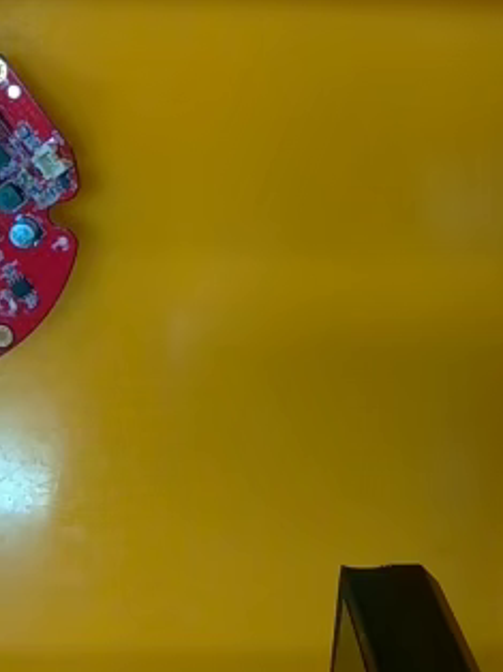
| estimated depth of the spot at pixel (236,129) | 22 centimeters |
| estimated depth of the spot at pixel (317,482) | 27 centimeters |
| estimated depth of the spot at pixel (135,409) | 25 centimeters |
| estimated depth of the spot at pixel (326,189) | 23 centimeters |
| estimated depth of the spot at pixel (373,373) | 26 centimeters |
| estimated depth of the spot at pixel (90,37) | 20 centimeters |
